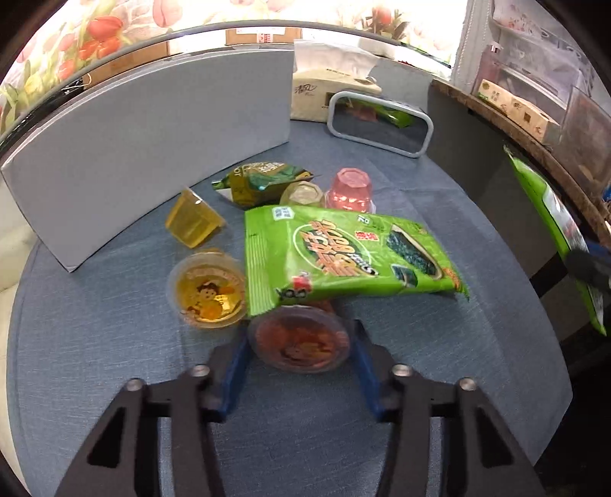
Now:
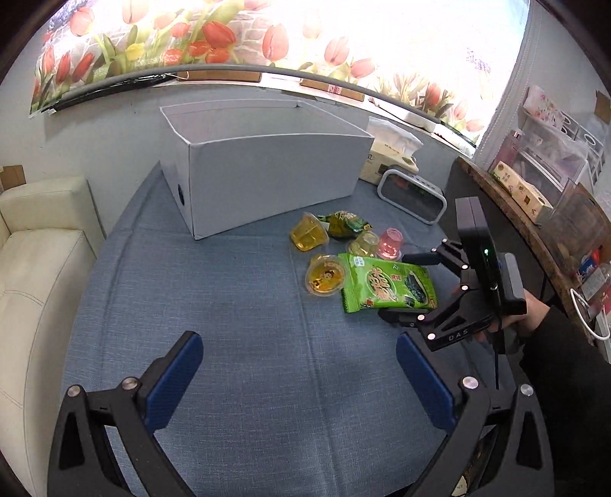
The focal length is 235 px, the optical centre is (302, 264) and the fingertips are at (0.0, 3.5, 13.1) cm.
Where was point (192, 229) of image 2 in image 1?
[60, 262]
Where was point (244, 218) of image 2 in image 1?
[120, 221]
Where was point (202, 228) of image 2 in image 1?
[68, 256]
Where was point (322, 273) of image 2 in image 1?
[194, 292]
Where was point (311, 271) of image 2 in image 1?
[175, 292]
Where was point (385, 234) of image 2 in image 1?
[337, 179]
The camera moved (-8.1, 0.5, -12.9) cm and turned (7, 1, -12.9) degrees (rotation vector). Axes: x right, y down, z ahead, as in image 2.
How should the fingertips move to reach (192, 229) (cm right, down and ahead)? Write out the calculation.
In image 1: (60, 262)
Lens distortion: too large to triangulate
Depth by eye ≈ 25.0 cm
Right of the camera ≈ -12.8 cm
Down from the camera ≈ -4.0 cm
Offset = (right, down, depth) - fingertips = (-12.8, -4.0, 25.0) - (0.0, 3.5, 13.1) = (-12.8, -7.5, 11.9) cm
Between the fingers? no
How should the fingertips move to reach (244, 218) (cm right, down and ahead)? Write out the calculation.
In image 1: (120, 221)
Lens distortion: too large to triangulate
Depth by eye ≈ 28.6 cm
Right of the camera ≈ -7.3 cm
Down from the camera ≈ -5.8 cm
Offset = (right, down, depth) - fingertips = (-7.3, -5.8, 28.6) - (0.0, 3.5, 13.1) = (-7.3, -9.3, 15.5) cm
Between the fingers? no
